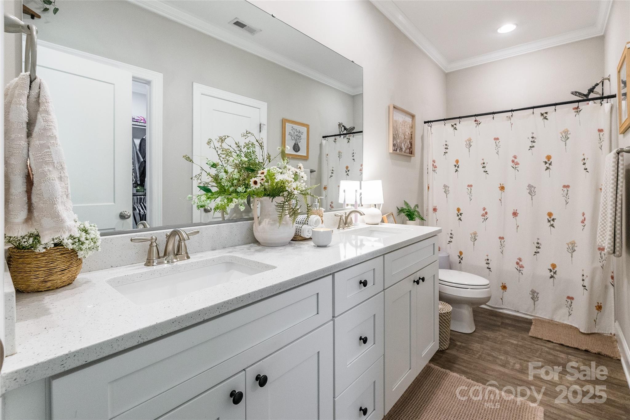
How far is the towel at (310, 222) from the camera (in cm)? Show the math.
Opposite edges: (296, 218), (321, 223)
Physical size: about 14.6 cm
Size in the image = sqrt((321 - 296)^2 + (223 - 218)^2) = 25 px
Focal length: about 280 px
Depth = focal length * physical size / size in the image = 280 * 14.6 / 25 = 163.5 cm
